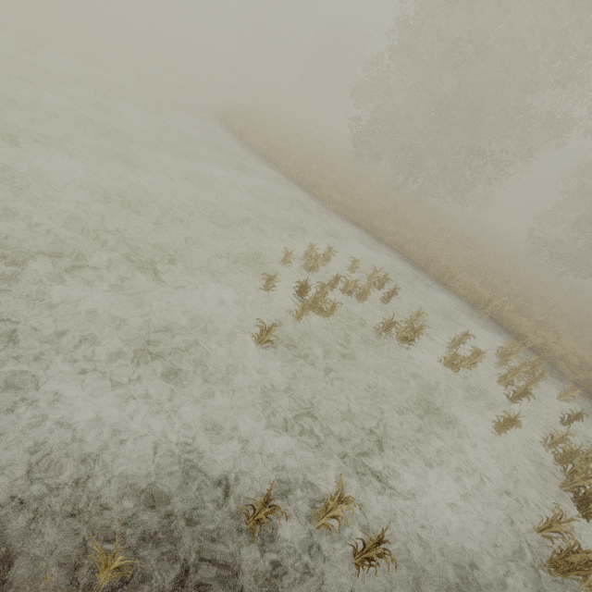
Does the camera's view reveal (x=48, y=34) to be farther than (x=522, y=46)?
No

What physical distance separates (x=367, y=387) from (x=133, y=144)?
10859 mm

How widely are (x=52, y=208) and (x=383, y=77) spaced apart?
2275 centimetres

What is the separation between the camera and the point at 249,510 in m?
3.40

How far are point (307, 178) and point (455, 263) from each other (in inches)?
332

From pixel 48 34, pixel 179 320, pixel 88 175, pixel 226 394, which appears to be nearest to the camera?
pixel 226 394

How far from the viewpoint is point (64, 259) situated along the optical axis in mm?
5160

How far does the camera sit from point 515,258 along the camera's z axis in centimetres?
2569

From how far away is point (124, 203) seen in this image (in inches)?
289

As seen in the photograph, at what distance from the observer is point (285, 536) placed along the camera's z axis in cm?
335

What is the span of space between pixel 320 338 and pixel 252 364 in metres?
1.97

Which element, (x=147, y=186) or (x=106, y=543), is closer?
(x=106, y=543)

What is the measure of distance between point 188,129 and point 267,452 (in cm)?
1498

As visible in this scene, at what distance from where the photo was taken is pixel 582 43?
1412 cm

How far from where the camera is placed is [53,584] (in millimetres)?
2387

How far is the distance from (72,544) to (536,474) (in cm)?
796

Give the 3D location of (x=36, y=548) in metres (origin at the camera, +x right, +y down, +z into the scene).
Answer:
(-2.18, 2.13, 2.49)

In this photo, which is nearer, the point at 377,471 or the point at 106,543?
the point at 106,543

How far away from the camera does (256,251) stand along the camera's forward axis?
837cm

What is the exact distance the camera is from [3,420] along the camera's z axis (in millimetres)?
3076

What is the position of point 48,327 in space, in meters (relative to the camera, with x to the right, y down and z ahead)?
(-3.41, 0.44, 4.08)

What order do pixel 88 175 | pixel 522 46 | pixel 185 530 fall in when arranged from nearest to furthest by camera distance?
pixel 185 530
pixel 88 175
pixel 522 46
